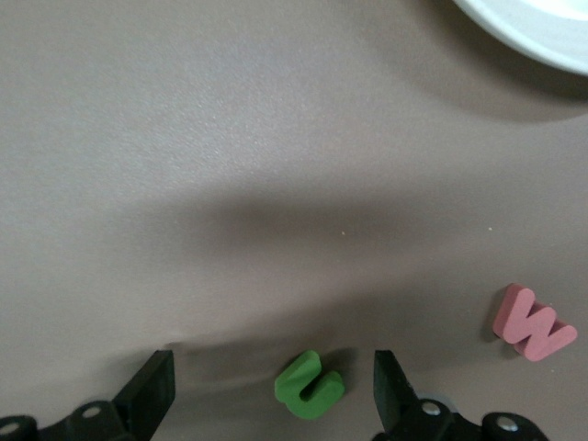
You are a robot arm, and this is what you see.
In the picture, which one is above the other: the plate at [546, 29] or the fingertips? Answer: the plate at [546, 29]
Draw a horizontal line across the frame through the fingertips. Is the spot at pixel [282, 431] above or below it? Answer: below
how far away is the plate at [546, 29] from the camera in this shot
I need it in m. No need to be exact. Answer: 0.13 meters
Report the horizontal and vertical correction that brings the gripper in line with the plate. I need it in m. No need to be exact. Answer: 0.10 meters right / 0.14 meters up
